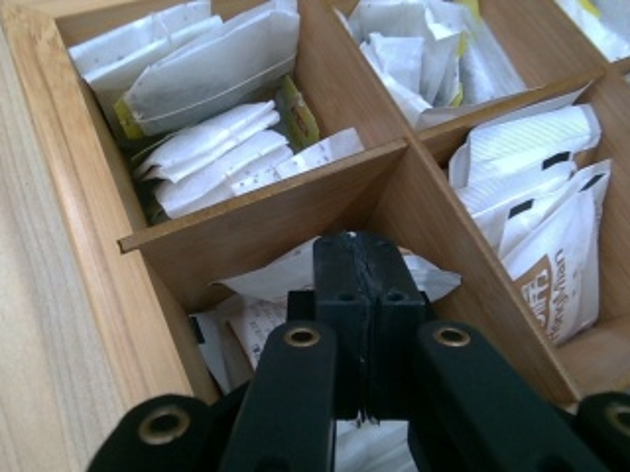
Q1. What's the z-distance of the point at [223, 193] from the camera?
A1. The depth is 11.9 cm.

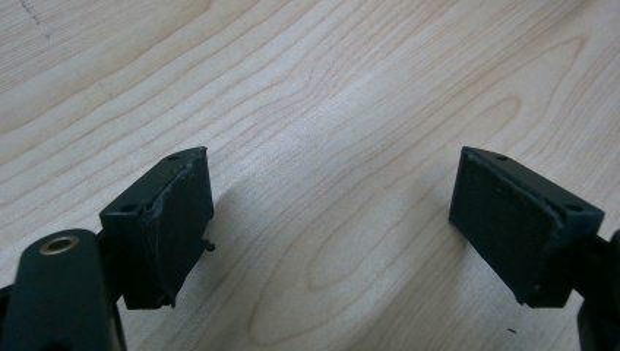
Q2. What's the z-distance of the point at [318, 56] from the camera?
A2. The depth is 12.9 cm.

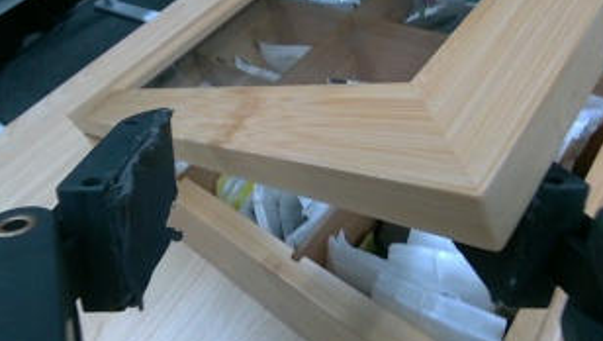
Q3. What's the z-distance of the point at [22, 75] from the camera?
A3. The depth is 172.9 cm.

